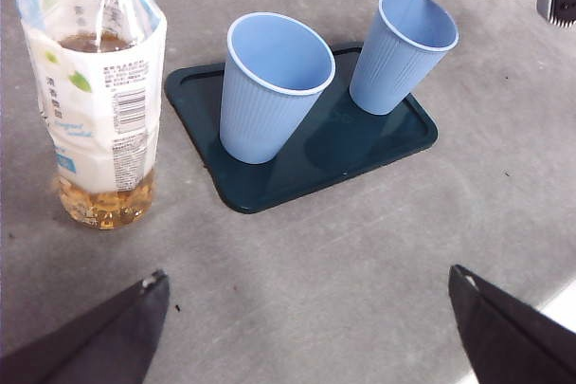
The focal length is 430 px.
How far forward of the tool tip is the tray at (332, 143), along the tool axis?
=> 31.2 centimetres
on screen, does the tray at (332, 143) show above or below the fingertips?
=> above
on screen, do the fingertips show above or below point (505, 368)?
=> above
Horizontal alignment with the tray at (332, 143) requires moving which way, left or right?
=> right
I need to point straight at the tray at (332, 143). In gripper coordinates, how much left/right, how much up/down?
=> 2.1 centimetres to the right, 4.9 centimetres down
